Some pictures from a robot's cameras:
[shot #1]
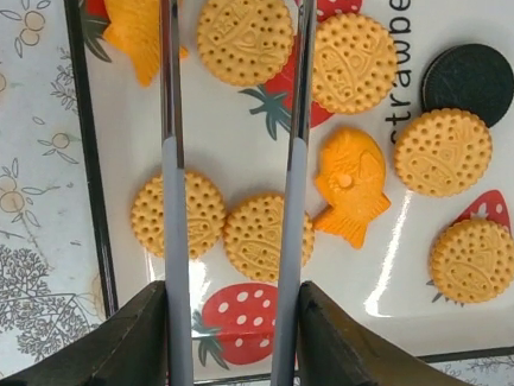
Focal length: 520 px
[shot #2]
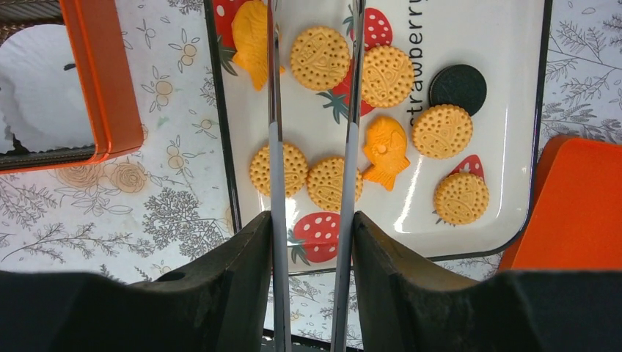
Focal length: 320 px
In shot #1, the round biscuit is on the right.
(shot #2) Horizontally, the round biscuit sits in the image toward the right.
